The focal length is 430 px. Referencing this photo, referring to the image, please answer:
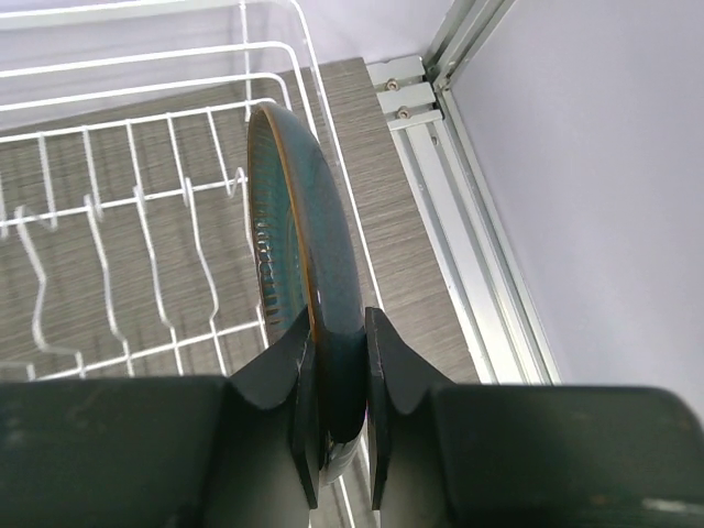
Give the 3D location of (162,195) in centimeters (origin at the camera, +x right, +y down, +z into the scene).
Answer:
(-14.9, -5.3, 33.3)

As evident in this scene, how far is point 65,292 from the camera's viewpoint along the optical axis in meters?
0.312

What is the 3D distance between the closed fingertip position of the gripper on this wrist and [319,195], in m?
0.054

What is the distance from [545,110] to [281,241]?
25.0 centimetres

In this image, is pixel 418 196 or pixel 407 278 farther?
pixel 418 196

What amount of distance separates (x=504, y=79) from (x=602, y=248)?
0.162 metres

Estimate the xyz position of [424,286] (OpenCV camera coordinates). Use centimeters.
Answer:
(6.0, 2.0, 36.6)

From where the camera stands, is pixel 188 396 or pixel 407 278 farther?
pixel 407 278

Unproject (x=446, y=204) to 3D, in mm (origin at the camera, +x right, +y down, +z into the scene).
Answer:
(87, -56, 405)

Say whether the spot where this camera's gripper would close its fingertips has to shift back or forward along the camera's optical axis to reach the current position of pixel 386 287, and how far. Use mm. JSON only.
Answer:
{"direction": "forward", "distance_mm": 210}

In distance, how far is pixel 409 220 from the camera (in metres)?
0.373

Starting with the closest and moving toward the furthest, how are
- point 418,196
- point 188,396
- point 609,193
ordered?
point 188,396
point 609,193
point 418,196

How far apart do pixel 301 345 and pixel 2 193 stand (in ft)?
1.084

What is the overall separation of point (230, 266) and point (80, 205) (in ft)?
0.394

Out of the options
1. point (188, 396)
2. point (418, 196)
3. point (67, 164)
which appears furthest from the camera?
point (418, 196)

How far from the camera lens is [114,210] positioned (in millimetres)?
327

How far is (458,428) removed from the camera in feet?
0.106

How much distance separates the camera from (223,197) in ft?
1.131

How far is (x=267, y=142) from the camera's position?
0.174m

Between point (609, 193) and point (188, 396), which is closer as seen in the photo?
point (188, 396)

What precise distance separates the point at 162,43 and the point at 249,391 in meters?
0.295

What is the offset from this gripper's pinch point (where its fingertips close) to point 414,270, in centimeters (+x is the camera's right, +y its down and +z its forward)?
(5.4, -1.2, 21.7)

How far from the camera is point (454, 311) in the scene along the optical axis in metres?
0.368

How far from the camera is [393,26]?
367mm

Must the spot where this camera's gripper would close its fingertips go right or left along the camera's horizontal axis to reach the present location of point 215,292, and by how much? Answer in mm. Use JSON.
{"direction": "left", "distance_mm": 104}

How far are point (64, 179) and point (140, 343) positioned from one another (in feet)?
0.450

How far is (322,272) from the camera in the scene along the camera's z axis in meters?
0.103
